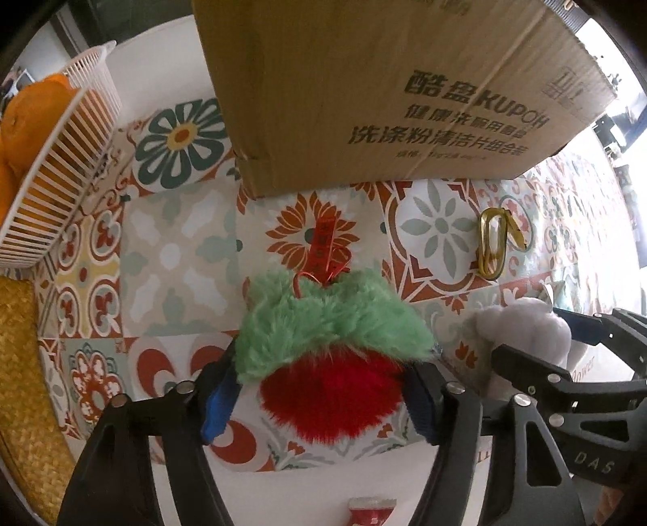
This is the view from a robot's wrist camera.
Query: Give me the depth of the point at (216, 161).
Result: 15.2 cm
Query: How far away from the viewer does the point at (204, 400) sit?
Result: 6.6 cm
Query: Verify: the point at (212, 291) has smaller depth from the camera than the point at (384, 387). True or false?
Result: false
Query: What's the front-to-back distance from the point at (389, 360) to the point at (287, 476), relative to the camera?
Result: 4.3 cm
Query: Camera distance of the point at (390, 262)?
Result: 15.3 cm
